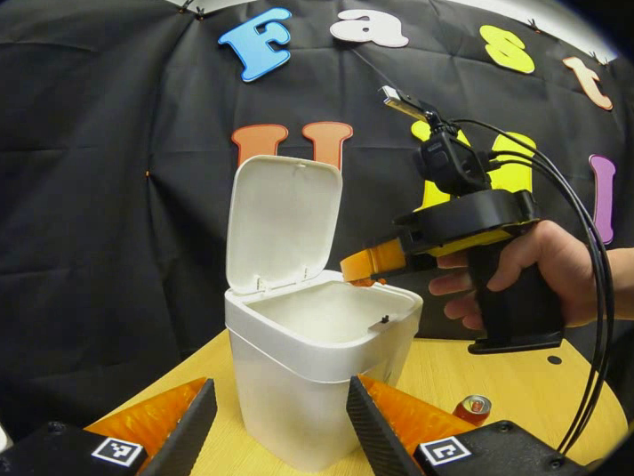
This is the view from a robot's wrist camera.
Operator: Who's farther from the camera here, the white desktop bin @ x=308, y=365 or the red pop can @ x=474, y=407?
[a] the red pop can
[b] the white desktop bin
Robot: [a]
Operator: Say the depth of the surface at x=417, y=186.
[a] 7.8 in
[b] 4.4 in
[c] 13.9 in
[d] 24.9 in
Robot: [d]
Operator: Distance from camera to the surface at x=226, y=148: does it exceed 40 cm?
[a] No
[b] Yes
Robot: [b]
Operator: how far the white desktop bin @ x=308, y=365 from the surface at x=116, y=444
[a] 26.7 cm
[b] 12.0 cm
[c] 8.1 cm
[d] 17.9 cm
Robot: [d]
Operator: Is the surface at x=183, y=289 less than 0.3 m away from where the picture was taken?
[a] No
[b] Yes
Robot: [a]
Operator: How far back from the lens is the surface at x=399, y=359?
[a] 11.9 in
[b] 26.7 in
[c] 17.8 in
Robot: [a]
